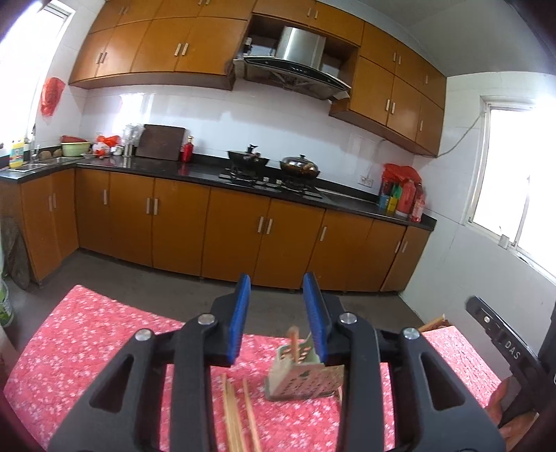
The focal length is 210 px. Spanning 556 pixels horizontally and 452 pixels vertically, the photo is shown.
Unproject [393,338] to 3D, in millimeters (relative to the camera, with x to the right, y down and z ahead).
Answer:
(48, 46, 71)

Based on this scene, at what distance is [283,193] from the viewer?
127.2 cm

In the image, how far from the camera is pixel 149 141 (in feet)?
4.643

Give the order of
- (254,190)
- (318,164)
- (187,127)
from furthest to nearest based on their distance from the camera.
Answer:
(318,164) → (187,127) → (254,190)

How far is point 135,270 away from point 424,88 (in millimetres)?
2846

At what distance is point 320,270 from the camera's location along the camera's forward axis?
1508 millimetres

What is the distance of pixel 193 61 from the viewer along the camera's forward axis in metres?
1.030

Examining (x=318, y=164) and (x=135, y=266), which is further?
(x=318, y=164)

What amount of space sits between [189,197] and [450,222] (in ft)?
6.546

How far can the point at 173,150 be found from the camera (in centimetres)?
148.4

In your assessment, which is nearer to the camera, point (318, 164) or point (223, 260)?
point (223, 260)

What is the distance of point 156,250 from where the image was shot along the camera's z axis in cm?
126.3

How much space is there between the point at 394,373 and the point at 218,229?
4.223 ft

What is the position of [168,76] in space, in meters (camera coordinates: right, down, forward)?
(-0.792, -1.092, 1.115)

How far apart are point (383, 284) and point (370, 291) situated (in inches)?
5.25

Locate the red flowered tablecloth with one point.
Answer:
[87, 347]

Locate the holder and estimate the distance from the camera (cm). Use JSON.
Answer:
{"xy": [304, 377], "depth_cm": 23.3}

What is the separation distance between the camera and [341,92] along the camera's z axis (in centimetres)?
127.8

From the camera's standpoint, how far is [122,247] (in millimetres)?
1214
